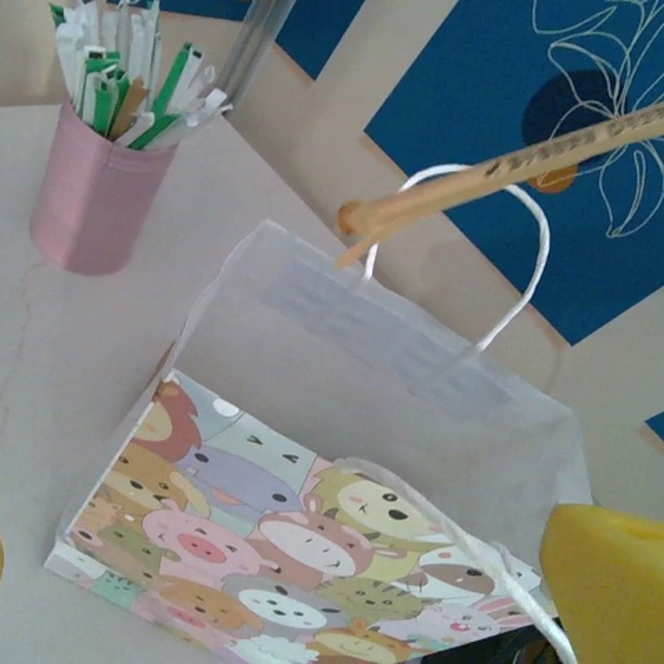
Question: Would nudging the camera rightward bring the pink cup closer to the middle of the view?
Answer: no

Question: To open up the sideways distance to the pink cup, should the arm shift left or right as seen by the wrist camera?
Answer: right

